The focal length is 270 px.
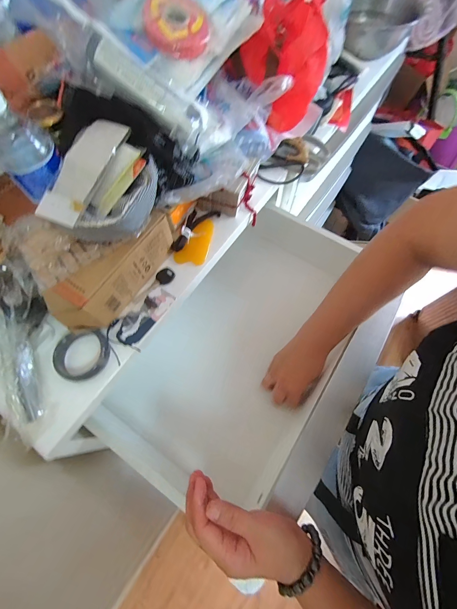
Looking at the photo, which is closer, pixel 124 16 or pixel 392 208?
pixel 124 16

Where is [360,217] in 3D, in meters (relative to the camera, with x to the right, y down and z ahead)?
(0.581, -0.383, 1.184)

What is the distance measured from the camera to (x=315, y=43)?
38.4 cm

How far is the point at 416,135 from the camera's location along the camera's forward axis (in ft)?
3.244

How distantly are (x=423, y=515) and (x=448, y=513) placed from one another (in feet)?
0.066

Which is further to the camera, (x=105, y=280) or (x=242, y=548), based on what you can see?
(x=105, y=280)

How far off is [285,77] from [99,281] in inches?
15.00

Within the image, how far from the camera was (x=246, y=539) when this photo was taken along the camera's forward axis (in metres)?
0.261

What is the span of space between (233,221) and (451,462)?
0.407 meters

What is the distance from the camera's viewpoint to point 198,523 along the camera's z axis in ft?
0.881

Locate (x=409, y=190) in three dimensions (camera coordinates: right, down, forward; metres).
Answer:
(0.715, -0.453, 1.064)

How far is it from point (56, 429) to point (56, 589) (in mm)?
151

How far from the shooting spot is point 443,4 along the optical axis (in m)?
0.788

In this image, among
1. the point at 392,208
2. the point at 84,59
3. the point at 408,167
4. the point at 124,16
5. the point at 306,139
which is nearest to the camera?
the point at 84,59

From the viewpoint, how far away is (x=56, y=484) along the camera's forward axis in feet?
1.106

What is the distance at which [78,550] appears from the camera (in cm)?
27.9

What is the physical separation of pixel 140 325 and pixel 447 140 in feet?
5.511

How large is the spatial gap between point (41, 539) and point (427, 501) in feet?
1.150

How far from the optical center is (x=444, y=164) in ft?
4.549

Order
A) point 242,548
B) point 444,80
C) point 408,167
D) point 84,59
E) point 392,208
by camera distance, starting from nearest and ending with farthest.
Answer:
point 242,548
point 84,59
point 408,167
point 392,208
point 444,80

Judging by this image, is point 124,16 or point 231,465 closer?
point 124,16

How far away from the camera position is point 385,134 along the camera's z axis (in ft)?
3.425

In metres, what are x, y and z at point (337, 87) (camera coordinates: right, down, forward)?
(0.226, -0.449, 0.555)
